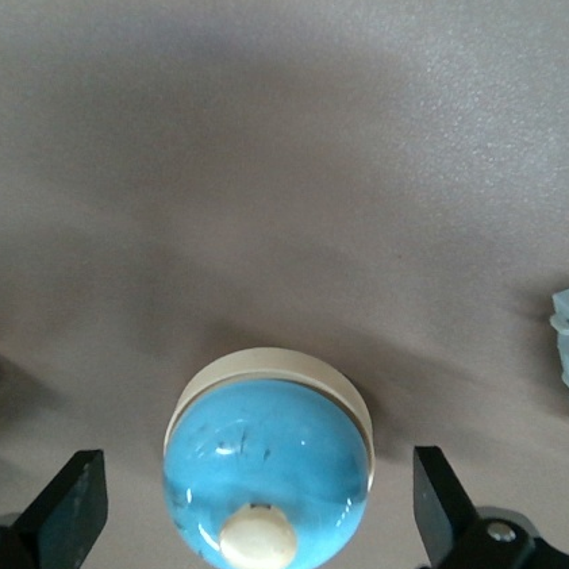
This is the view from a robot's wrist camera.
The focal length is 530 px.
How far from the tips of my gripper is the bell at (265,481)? ~3.6 cm
